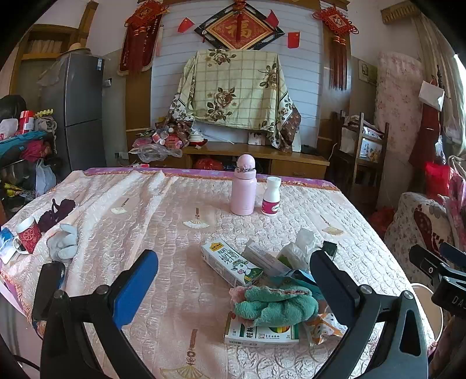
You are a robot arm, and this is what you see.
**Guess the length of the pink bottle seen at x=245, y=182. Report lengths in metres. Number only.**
0.172

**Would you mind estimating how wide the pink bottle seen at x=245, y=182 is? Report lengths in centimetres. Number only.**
6.6

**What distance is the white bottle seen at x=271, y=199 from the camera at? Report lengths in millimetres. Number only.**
498

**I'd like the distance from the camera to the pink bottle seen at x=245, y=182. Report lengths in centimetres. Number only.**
46.9

